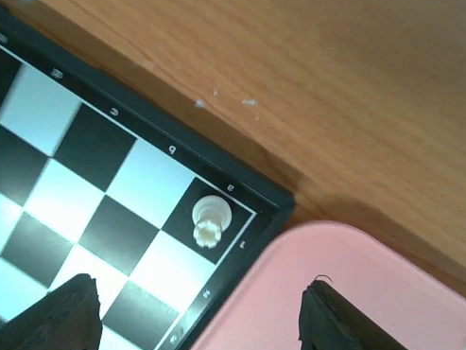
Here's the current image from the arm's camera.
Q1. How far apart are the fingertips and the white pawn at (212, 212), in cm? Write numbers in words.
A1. Seven centimetres

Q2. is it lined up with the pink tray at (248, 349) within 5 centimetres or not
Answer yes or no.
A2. No

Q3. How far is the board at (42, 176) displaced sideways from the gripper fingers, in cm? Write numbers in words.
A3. Left eight centimetres

